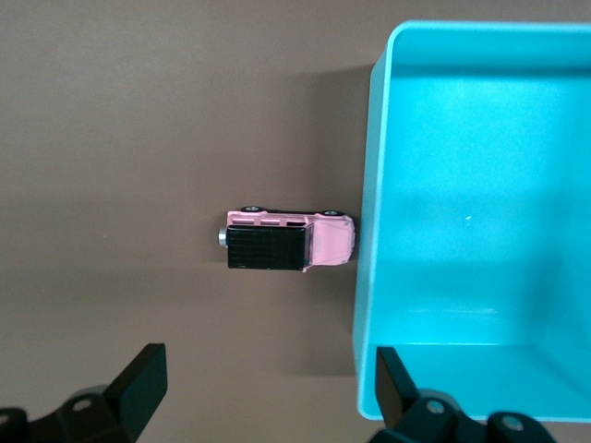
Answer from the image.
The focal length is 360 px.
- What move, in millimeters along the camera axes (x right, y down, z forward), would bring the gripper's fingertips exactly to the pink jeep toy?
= [-23, -44, 171]
